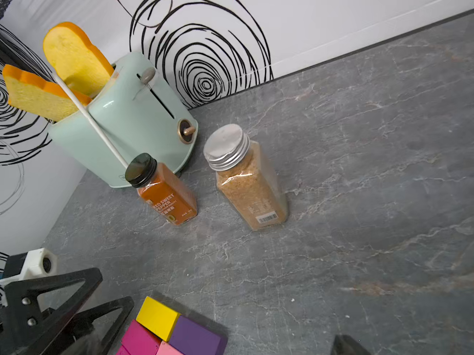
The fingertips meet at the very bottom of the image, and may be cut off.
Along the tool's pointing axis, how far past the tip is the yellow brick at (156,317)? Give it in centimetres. 14.2 centimetres
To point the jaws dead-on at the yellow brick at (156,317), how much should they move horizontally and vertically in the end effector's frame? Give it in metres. 0.072 metres left, 0.149 metres down
